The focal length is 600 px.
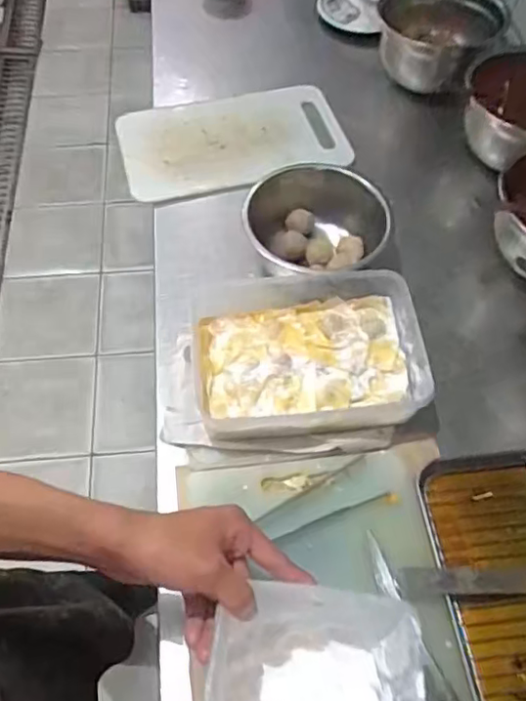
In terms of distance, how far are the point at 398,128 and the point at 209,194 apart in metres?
0.363

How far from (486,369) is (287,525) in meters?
0.319

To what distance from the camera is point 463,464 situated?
0.616 metres

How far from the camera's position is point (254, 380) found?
2.034 ft

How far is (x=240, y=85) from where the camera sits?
1.094 m

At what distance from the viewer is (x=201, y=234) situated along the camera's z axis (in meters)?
0.790

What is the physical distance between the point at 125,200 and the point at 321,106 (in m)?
1.191

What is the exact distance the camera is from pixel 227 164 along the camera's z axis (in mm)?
896

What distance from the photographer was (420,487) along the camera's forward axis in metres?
0.607

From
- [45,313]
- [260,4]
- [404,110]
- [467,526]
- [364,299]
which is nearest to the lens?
[467,526]

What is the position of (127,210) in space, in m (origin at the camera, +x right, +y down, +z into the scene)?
(-0.441, -0.456, 1.935)

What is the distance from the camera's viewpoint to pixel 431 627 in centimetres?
52.5

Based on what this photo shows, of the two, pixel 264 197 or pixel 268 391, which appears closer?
pixel 268 391

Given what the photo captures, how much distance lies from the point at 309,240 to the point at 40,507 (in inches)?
19.24

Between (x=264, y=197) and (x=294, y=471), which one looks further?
(x=264, y=197)

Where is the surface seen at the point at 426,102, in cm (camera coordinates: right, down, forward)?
(25.4, -38.6, 93.7)

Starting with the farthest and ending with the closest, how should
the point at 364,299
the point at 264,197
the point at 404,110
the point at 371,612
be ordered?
the point at 404,110 → the point at 264,197 → the point at 364,299 → the point at 371,612

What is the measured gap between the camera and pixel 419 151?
0.953 m

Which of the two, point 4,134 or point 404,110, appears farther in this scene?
point 4,134

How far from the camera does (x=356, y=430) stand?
0.625 meters

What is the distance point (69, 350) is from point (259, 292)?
1.131 meters

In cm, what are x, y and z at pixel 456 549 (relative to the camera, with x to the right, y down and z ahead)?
(18.7, 19.3, 58.2)

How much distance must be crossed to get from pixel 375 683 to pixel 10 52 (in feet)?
8.866
